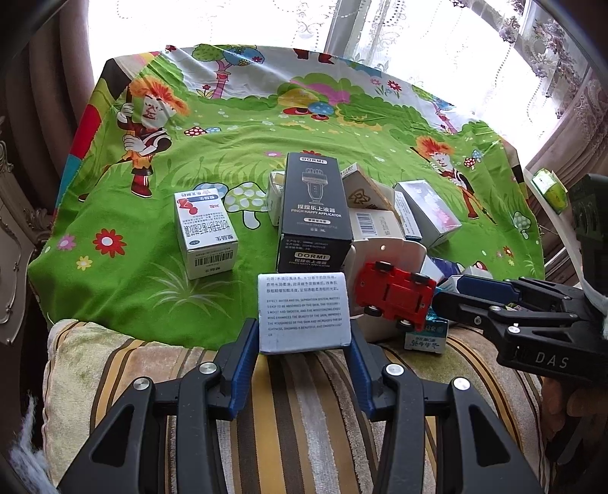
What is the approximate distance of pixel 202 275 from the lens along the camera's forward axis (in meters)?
0.18

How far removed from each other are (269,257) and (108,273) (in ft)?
0.49

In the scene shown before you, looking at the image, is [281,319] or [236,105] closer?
[281,319]

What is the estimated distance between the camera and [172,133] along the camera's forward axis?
0.29 m

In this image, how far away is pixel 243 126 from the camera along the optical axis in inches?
13.55

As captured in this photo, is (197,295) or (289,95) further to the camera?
(289,95)

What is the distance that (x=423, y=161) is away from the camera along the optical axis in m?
0.41

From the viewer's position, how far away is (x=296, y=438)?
0.08 metres

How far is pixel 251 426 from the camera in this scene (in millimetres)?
86

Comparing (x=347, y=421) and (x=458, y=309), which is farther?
(x=458, y=309)

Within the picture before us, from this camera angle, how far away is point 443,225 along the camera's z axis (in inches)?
9.57

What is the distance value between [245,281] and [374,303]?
106 mm

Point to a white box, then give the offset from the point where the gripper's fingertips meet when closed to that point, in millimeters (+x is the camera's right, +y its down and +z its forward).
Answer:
[303, 311], offset (2, -13, -29)

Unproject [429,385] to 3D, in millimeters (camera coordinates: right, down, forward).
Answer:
(49, 47, 71)

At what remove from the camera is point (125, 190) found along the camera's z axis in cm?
19.4

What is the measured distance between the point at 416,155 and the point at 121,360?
1.816 feet

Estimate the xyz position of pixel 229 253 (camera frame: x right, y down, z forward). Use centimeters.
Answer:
(-5.4, -0.7, 17.5)

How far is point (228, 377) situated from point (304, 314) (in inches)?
1.68

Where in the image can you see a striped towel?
(304, 417)
